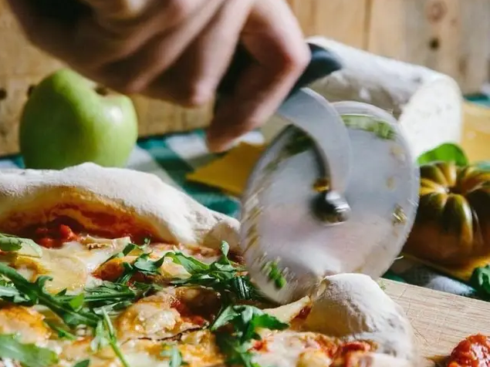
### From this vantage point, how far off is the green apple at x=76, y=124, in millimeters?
about 674 millimeters

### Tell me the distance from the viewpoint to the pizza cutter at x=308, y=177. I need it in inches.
about 19.3 inches

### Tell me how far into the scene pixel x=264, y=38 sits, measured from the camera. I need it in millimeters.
about 418 millimeters

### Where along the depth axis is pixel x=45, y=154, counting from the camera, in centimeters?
about 68.2 centimeters

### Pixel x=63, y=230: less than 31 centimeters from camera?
no

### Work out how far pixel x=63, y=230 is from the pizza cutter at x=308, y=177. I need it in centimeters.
about 12.2 centimeters

